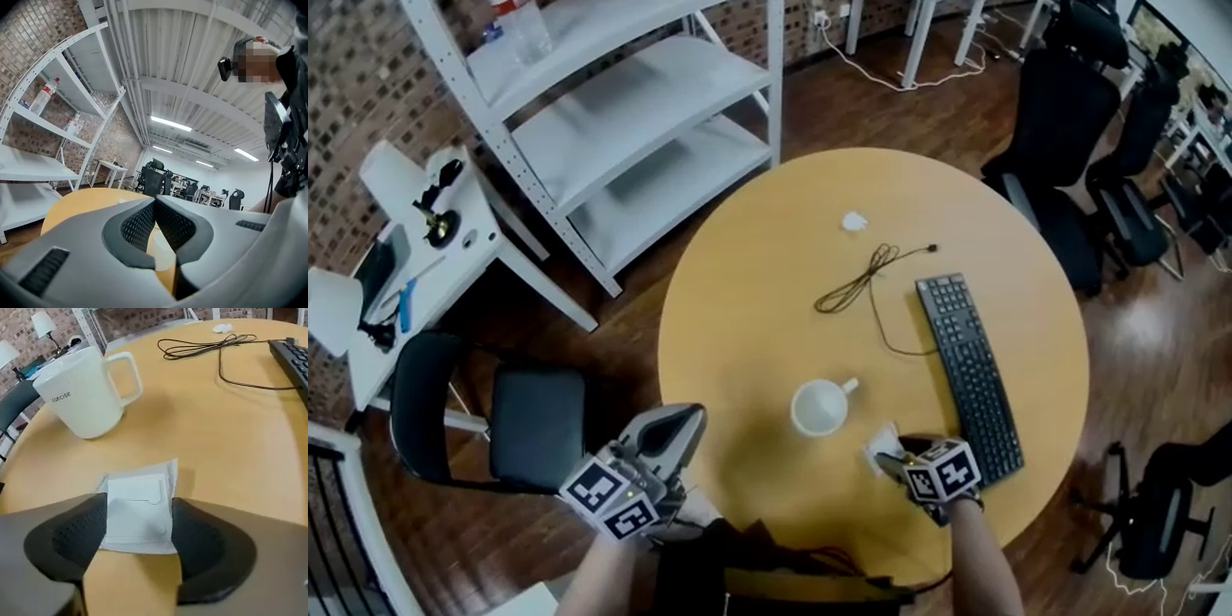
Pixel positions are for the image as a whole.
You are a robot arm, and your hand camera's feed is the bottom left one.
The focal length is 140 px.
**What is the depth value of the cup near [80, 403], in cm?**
13.4 cm.

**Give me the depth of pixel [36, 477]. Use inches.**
7.0 in.

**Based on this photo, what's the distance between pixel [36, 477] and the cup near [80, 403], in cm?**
13.7 cm.

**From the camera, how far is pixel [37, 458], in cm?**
20.1 cm.

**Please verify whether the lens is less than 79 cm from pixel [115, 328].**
No.

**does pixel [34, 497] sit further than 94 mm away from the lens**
Yes.

